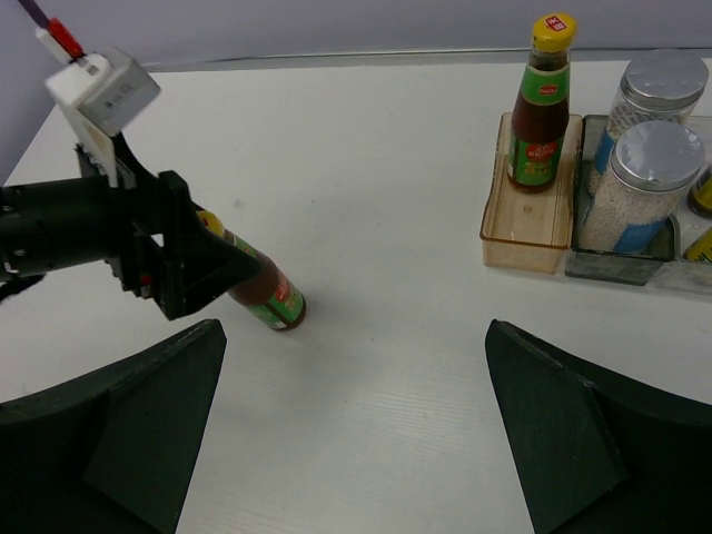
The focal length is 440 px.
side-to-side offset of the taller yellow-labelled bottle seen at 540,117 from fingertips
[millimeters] right 168 mm
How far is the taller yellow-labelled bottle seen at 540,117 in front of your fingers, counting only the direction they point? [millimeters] 278 mm
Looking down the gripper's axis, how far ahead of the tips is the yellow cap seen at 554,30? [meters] 0.273 m
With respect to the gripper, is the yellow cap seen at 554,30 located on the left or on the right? right
